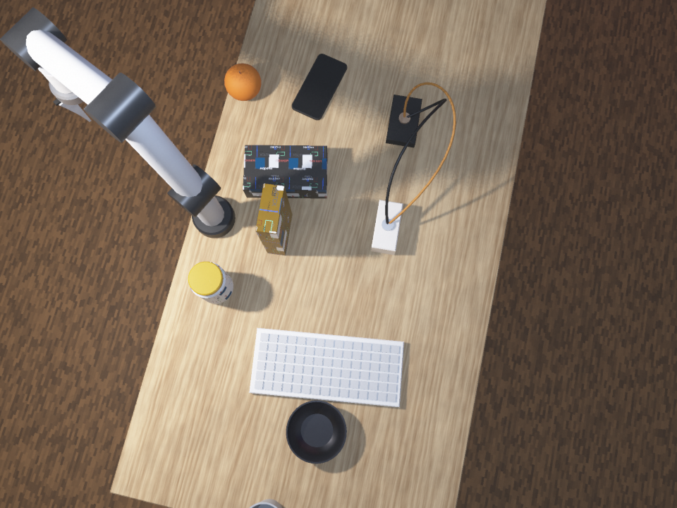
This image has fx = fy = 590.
**Question:** Compute the depth of the keyboard @ [327, 367] in camera coordinates.
**Answer:** 1.20 metres.

**Question:** Which is at a greater distance from the camera, the box @ [274, 219] or the phone @ [319, 87]?
**Answer:** The phone.

**Question:** Estimate how far from the lens the jar @ [210, 282] is.
**Answer:** 1.13 metres.

**Question:** Give me the depth of pixel [45, 143].
**Answer:** 2.22 metres.

**Question:** From where this photo was taken, how far away is pixel [637, 219]?
**Answer:** 2.16 metres.

